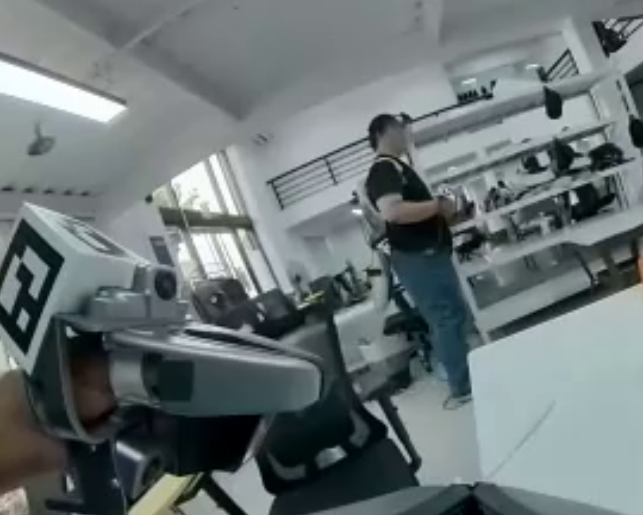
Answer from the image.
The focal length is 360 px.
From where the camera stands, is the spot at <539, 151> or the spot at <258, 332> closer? the spot at <258, 332>
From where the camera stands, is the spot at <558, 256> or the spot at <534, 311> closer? the spot at <534, 311>
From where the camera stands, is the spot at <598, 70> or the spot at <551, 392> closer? the spot at <551, 392>
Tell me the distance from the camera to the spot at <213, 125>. 366 centimeters
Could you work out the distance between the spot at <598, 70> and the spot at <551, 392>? 337 centimeters
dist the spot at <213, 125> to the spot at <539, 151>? 301 centimeters
